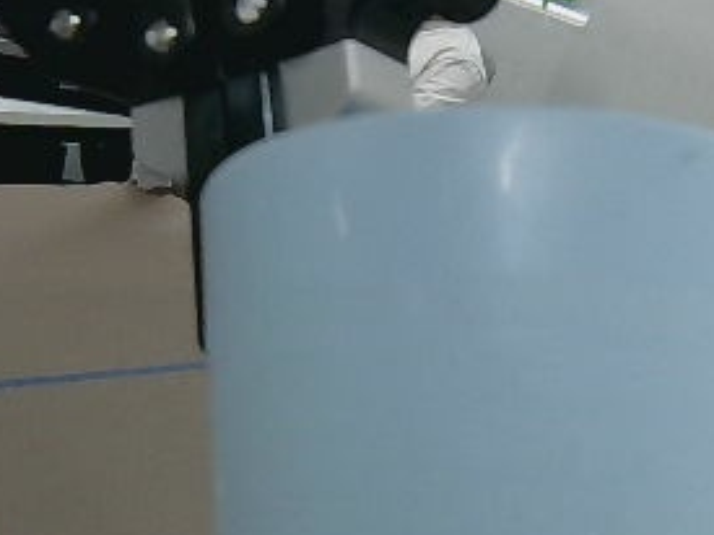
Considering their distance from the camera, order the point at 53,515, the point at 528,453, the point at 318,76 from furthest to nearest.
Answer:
1. the point at 53,515
2. the point at 318,76
3. the point at 528,453

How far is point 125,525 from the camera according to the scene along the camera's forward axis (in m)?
0.746

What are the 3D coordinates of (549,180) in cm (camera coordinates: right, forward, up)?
(1.9, 11.9, 0.9)

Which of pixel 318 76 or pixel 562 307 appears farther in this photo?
pixel 318 76

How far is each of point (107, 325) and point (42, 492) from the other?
0.261 m

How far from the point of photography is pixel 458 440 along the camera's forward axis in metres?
0.117

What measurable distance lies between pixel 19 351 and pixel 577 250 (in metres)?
0.860

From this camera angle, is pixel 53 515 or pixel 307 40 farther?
pixel 53 515

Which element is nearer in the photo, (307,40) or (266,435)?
(266,435)

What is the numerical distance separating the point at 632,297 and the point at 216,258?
5.1 cm

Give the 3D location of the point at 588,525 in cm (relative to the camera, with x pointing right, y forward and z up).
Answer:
(2.3, 11.6, -2.5)

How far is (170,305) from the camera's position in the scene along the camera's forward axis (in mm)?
1071

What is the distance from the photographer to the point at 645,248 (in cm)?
12.0

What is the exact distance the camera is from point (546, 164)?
119 mm

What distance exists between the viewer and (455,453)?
117 mm

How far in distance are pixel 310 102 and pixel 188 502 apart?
2.097ft

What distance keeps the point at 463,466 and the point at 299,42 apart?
83 mm

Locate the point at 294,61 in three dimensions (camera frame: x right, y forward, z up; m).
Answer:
(-0.009, 0.179, 0.030)

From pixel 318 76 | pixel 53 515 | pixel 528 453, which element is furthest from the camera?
pixel 53 515

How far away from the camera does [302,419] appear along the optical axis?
0.126 metres

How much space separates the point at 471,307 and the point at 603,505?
23mm

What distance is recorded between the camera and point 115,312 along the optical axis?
103.0 cm

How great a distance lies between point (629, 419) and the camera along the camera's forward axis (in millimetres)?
117
